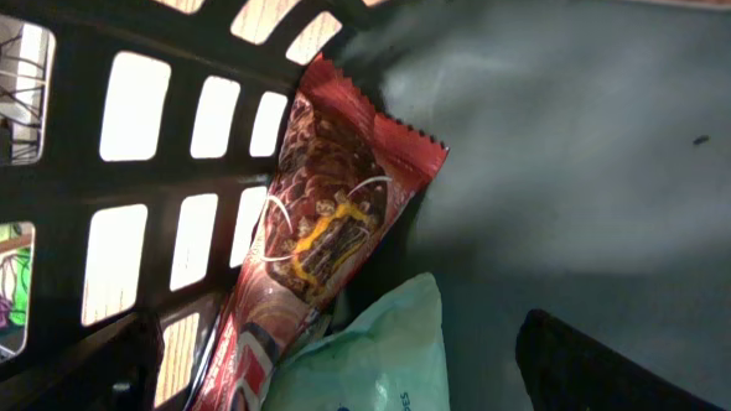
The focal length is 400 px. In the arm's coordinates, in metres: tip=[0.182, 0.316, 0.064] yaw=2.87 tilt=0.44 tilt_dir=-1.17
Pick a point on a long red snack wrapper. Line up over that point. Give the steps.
Long red snack wrapper: at (323, 234)
Going straight down, the gripper lands at: (375, 268)
Gap right in the image ≈ -0.014 m
Gap up in the image ≈ 0.016 m
Image right, in the arm's axes = (cos(yaw), sin(yaw)) = (cos(2.87), sin(2.87)) = (-0.963, 0.268)
Image up, in the arm's axes = (-sin(yaw), cos(yaw)) = (-0.268, -0.963)
Move = gap right * image right + gap up * image up = -0.014 * (-0.963, 0.268) + 0.016 * (-0.268, -0.963) = (0.009, -0.019) m
New position = tip + move = (0.182, 0.316) + (0.009, -0.019) = (0.191, 0.297) m
Length of the move = sqrt(0.009^2 + (-0.019)^2) = 0.021 m
Lined up before moving (within 0.02 m)? 0.021 >= 0.02, so no
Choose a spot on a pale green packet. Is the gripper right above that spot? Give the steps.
Pale green packet: at (379, 357)
Going straight down, the gripper lands at: (375, 268)
Gap right in the image ≈ 0.006 m
Gap up in the image ≈ -0.019 m
Image right, in the arm's axes = (cos(yaw), sin(yaw)) = (cos(2.87), sin(2.87)) = (-0.963, 0.268)
Image up, in the arm's axes = (-sin(yaw), cos(yaw)) = (-0.268, -0.963)
Move = gap right * image right + gap up * image up = 0.006 * (-0.963, 0.268) + (-0.019) * (-0.268, -0.963) = (-0.001, 0.020) m
New position = tip + move = (0.182, 0.316) + (-0.001, 0.020) = (0.181, 0.336) m
Length of the move = sqrt((-0.001)^2 + 0.020^2) = 0.02002 m
Lined up (within 0.02 m)? 0.02002 >= 0.02, so no
